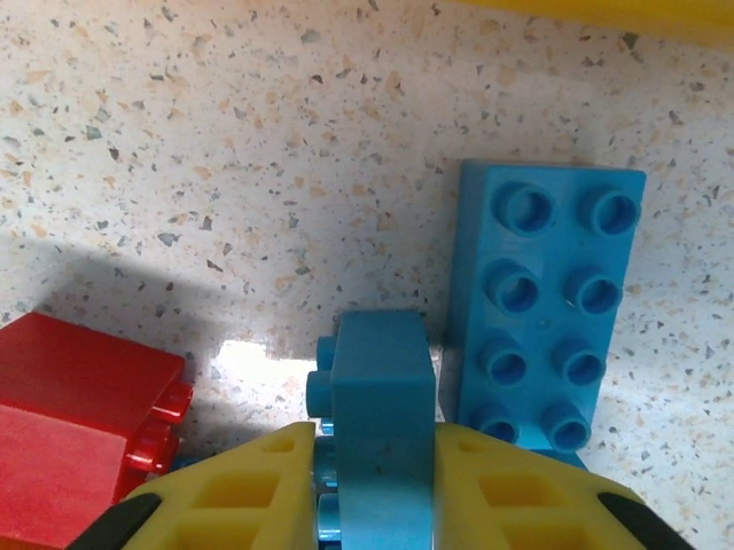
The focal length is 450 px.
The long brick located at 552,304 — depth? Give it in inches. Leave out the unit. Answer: 3.6
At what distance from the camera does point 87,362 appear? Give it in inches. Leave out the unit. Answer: 3.9
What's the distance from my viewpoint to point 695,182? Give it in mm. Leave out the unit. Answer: 105
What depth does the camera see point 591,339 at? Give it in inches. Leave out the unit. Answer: 3.7
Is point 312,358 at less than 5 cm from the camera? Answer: no
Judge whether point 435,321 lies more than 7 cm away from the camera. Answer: yes
